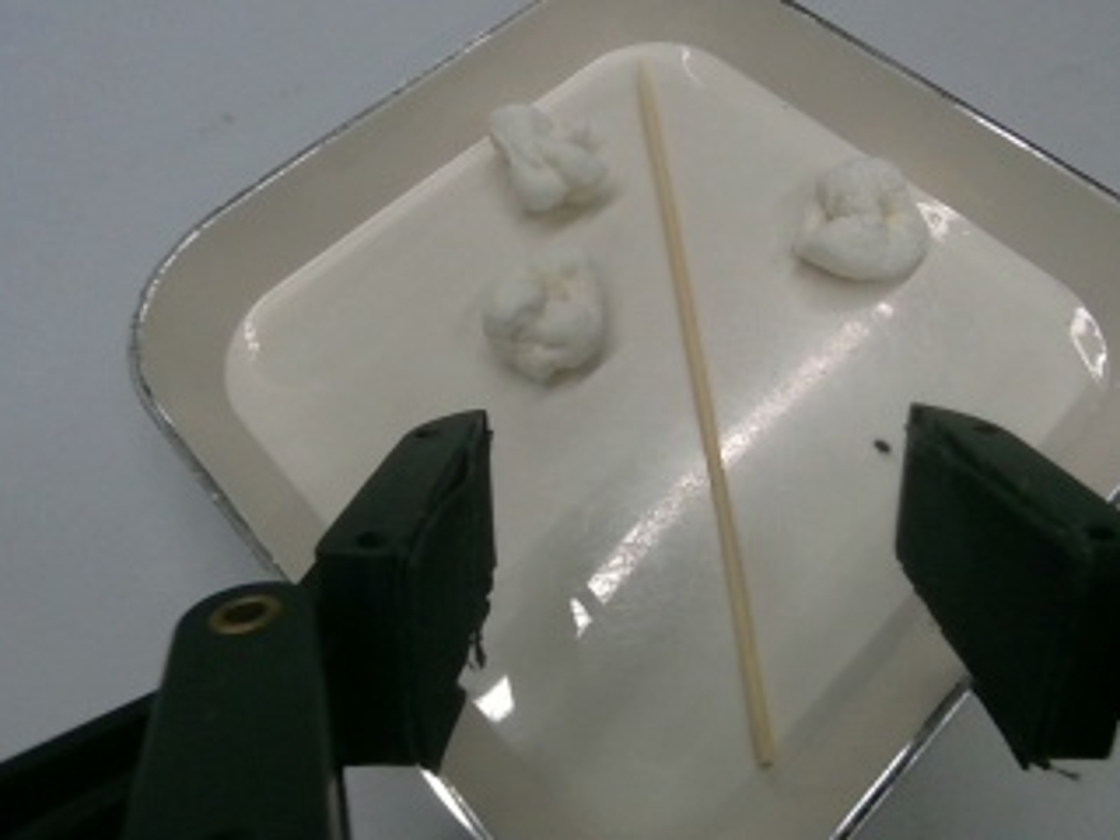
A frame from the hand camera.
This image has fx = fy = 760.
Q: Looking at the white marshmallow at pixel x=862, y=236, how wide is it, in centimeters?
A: Roughly 2.3 centimeters
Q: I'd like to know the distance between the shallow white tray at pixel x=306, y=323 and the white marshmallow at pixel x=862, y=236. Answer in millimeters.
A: Roughly 111 millimeters
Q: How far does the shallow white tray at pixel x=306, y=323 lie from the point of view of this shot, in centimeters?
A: Roughly 15.4 centimeters
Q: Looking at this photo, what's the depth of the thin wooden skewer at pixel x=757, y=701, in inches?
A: Roughly 4.7 inches
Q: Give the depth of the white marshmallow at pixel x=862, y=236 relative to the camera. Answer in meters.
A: Roughly 0.144 meters
